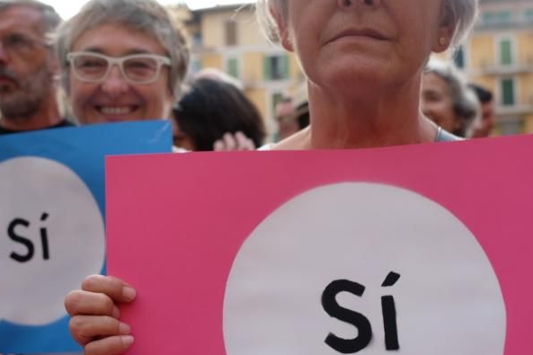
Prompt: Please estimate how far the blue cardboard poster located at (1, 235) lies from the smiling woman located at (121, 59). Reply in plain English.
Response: The real-world distance between the blue cardboard poster located at (1, 235) and the smiling woman located at (121, 59) is approximately 0.28 metres.

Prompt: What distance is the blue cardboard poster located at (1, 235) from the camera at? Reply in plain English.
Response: In camera coordinates, the blue cardboard poster located at (1, 235) has a depth of 1.39 metres.

